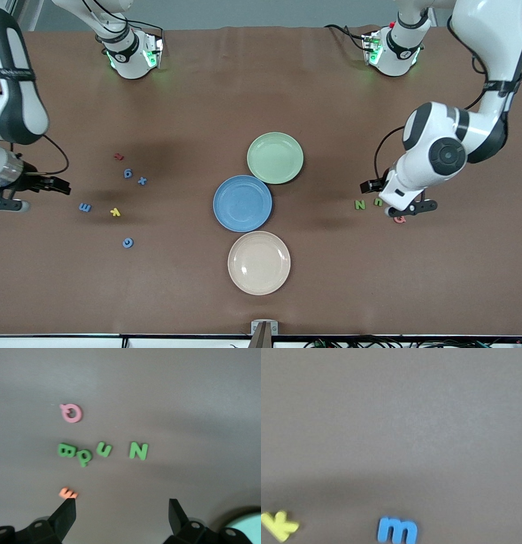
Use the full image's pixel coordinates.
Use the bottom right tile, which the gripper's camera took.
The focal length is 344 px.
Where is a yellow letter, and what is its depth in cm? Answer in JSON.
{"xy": [278, 524], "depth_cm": 32.4}
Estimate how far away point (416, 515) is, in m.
0.330
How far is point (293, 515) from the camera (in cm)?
33.1
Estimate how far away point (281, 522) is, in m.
0.324
